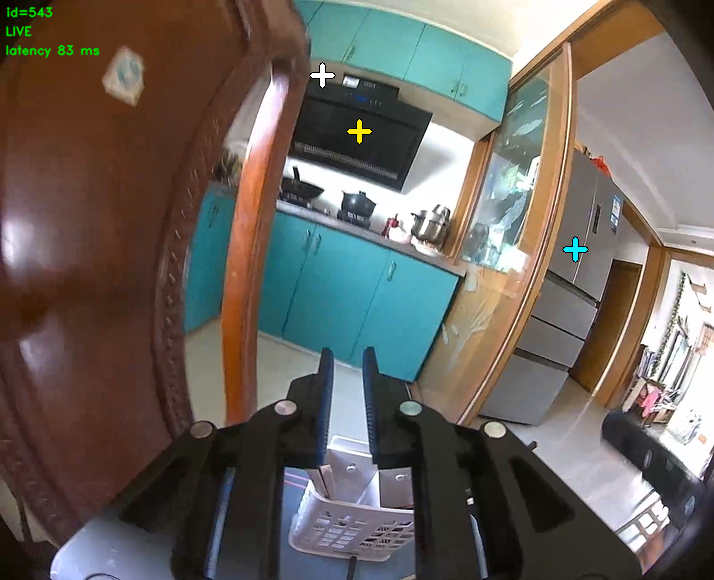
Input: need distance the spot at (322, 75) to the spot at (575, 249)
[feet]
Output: 6.7
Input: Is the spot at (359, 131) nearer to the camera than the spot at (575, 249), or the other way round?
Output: spot at (575, 249)
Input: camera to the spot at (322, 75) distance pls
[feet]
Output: 5.0
